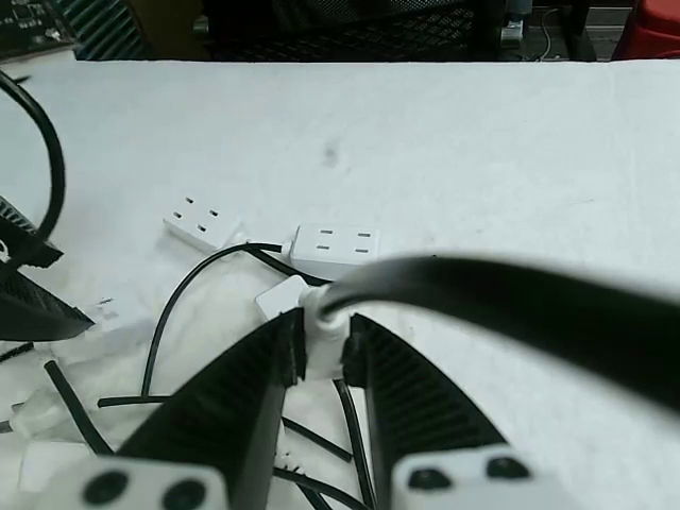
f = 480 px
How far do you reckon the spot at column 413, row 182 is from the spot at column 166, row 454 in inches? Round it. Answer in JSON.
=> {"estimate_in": 10}
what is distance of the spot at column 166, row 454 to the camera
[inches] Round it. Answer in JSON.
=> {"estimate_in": 3}
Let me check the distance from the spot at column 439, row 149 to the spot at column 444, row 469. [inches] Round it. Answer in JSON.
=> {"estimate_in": 11}
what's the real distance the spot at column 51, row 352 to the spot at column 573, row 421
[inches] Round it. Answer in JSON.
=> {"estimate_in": 11}
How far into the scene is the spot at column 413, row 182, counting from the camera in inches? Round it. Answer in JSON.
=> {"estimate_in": 13}
